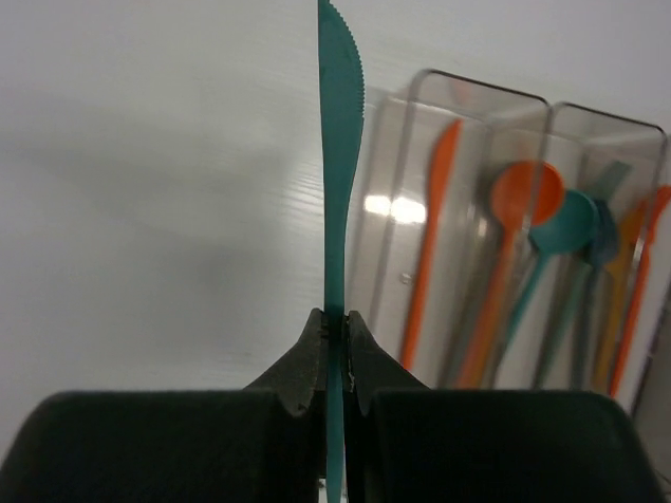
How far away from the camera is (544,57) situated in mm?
269

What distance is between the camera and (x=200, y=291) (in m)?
0.250

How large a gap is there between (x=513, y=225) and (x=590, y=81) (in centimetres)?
11.4

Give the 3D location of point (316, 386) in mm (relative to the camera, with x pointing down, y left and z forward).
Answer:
(26, 4, 80)

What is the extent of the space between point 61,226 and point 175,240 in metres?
0.060

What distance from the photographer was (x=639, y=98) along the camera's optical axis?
0.287 meters

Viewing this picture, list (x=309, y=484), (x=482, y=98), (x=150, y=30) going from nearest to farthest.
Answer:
(x=309, y=484) < (x=150, y=30) < (x=482, y=98)

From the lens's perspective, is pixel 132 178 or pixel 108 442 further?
pixel 132 178

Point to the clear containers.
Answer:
[479, 86]

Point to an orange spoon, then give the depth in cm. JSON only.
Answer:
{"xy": [515, 203], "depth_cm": 26.2}

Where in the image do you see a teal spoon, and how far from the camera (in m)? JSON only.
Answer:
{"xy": [564, 224], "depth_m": 0.274}

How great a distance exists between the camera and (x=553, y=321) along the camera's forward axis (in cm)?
29.8

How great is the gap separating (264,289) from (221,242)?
38 millimetres

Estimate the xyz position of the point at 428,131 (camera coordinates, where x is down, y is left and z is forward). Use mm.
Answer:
(-76, -59, 261)

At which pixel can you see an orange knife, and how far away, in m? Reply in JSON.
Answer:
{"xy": [429, 240], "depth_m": 0.273}

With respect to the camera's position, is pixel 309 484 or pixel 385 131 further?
pixel 385 131

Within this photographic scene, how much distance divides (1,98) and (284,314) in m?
0.190

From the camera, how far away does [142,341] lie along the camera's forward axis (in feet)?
0.813

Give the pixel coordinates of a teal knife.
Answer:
[338,155]

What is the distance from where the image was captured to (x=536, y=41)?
0.266m

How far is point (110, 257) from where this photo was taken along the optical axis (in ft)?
0.778

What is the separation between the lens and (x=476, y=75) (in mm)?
262
